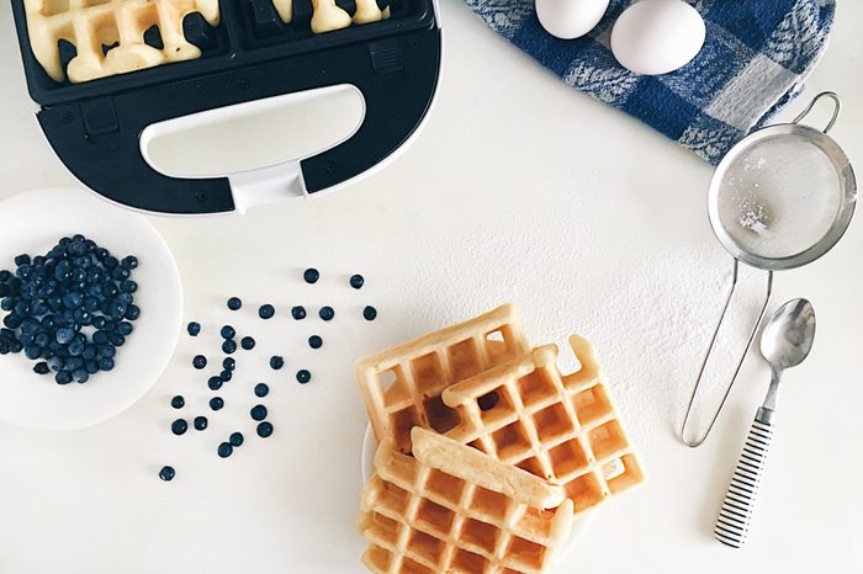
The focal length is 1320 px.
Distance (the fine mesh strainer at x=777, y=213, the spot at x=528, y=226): 15.0 cm
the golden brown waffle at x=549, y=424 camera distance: 75.1 cm
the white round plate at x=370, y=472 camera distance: 76.6 cm
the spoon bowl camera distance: 80.6 cm
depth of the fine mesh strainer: 79.5 cm
